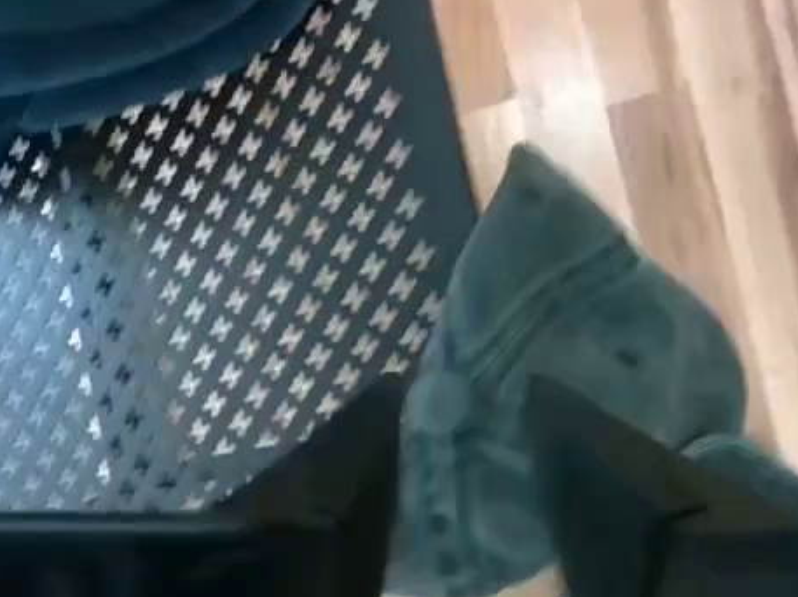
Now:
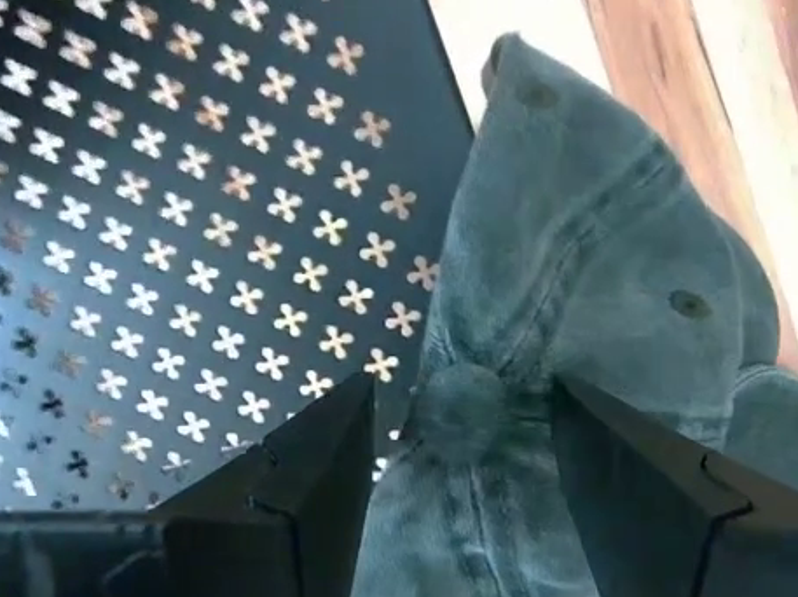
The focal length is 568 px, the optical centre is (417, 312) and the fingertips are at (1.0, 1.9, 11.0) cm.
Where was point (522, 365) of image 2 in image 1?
[489, 380]
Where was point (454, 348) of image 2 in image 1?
[444, 360]
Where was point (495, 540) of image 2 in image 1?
[456, 502]
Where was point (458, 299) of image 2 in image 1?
[451, 329]
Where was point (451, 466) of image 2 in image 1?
[432, 442]
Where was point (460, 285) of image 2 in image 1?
[452, 315]
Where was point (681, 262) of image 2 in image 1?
[629, 329]
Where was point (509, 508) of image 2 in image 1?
[468, 481]
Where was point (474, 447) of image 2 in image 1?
[447, 429]
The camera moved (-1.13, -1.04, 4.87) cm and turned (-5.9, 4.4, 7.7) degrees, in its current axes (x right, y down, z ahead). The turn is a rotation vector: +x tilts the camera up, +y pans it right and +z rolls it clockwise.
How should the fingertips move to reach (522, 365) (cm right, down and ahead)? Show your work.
In image 1: (489, 380)
Lens distortion: small
Corrected for the turn = (489, 380) rotated by (5.9, -4.4, -7.7) degrees = (449, 314)
Shift in x = 449 − 522 = -73 px
Pixels from centre = 449 − 417 = 32 px
Depth = (focal length × move right − pixels from centre × move ahead) / shift = (568 × (-1.13) − 32 × 4.87) / (-73) = (-641.84 − 155.84) / (-73) = -797.68 / (-73) = 10.9 cm
Right of the camera = (x − centre x) × depth / focal length = (522 − 417) × 10.9 / 568 = 2.0 cm
Down from the camera = (y − centre y) × depth / focal length = (365 − 312) × 10.9 / 568 = 1.0 cm
From the fingertips = (right, down, depth) − fingertips = (2.0, 1.0, 10.9) − (1.0, 1.9, 11.0) = (1.0, -0.9, -0.1) cm
Is that point where the fingertips would close? yes
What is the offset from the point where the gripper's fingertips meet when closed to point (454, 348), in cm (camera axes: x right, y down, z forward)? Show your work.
In image 1: (444, 360)
Lens distortion: small
Corrected for the turn = (444, 360) rotated by (5.9, -4.4, -7.7) degrees = (403, 300)
Shift in x = 403 − 454 = -51 px
Pixels from centre = 403 − 417 = -14 px
Depth = (focal length × move right − pixels from centre × move ahead) / shift = (568 × (-1.13) − (-14) × 4.87) / (-51) = (-641.84 − (-68.18)) / (-51) = -573.66 / (-51) = 11.2 cm
Right of the camera = (x − centre x) × depth / focal length = (454 − 417) × 11.2 / 568 = 0.7 cm
Down from the camera = (y − centre y) × depth / focal length = (348 − 312) × 11.2 / 568 = 0.7 cm
From the fingertips = (right, down, depth) − fingertips = (0.7, 0.7, 11.2) − (1.0, 1.9, 11.0) = (-0.3, -1.2, 0.2) cm
Is that point where the fingertips would close? maybe
